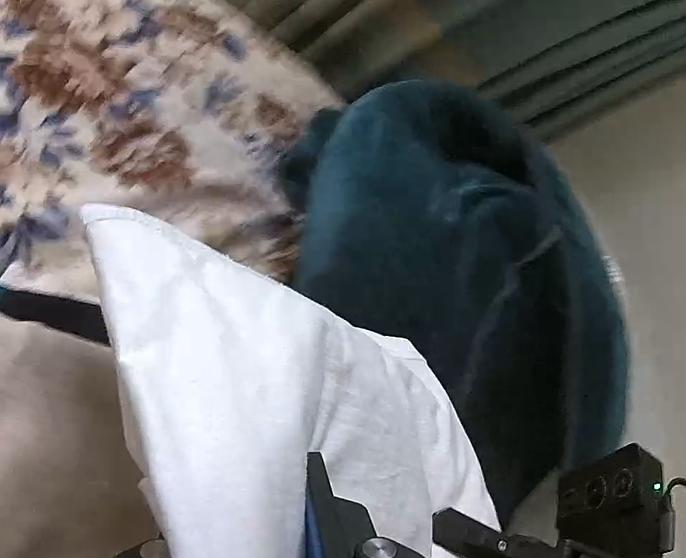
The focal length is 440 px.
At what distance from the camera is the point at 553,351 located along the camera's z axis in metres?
0.75

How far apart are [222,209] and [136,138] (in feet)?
0.53

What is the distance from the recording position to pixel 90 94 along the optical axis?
0.52 m

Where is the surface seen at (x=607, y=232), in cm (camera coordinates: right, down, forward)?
(84.0, -17.6, 121.5)

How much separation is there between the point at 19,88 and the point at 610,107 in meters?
1.72

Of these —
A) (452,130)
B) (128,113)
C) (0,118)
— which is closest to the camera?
(0,118)

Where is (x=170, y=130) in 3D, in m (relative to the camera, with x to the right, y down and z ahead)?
(-0.248, -0.231, 0.604)

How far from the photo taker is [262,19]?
3.506 ft

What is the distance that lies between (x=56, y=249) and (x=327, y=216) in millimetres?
351

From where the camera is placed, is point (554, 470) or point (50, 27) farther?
point (554, 470)

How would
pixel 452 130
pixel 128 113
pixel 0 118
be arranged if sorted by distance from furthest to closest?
pixel 452 130 → pixel 128 113 → pixel 0 118

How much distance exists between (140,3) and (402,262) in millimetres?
702

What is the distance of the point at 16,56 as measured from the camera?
1.463ft

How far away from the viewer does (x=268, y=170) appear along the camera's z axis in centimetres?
70.7

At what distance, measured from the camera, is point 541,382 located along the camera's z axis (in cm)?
73.2

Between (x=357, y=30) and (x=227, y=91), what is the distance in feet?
1.91

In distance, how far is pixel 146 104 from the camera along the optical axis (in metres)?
0.59

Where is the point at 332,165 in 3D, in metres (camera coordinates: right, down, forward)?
(-0.011, -0.172, 0.657)

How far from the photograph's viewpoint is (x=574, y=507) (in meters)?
0.23

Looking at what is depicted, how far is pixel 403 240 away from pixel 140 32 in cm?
58.7

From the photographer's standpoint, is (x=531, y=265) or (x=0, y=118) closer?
(x=0, y=118)

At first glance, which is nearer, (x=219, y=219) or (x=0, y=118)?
(x=0, y=118)

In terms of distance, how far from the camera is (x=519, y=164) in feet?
2.81
